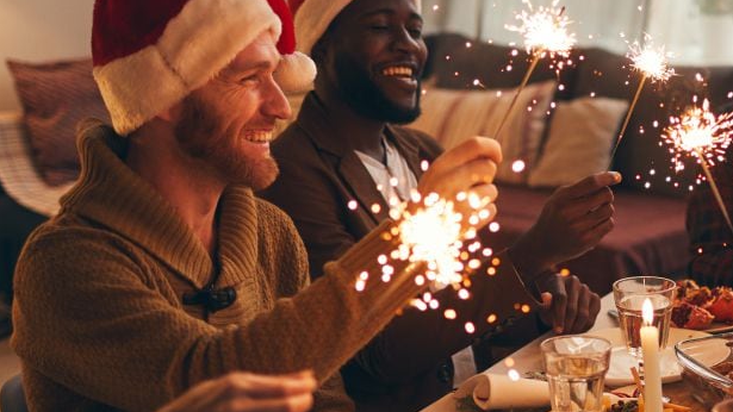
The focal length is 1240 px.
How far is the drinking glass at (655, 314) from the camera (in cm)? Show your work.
Edge pixels: (640, 276), (640, 362)
Physical size ~ 14.5 cm
Size in the image = 362 - 276 = 86 px
Distance = focal length * physical size / size in the image = 1240 * 14.5 / 86 = 209.1 cm
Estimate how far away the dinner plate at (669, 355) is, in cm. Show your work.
Edge pixels: (589, 335), (707, 334)
Physical size ~ 21.1 cm
Size in the image = sqrt((707 - 589)**2 + (335 - 334)**2) = 118 px
Distance = focal length * physical size / size in the image = 1240 * 21.1 / 118 = 221.7 cm
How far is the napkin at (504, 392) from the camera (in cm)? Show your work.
Edge pixels: (467, 392), (550, 392)
Physical size ~ 13.5 cm
Size in the image = 550 - 467 = 83 px
Distance = focal length * physical size / size in the image = 1240 * 13.5 / 83 = 201.7 cm
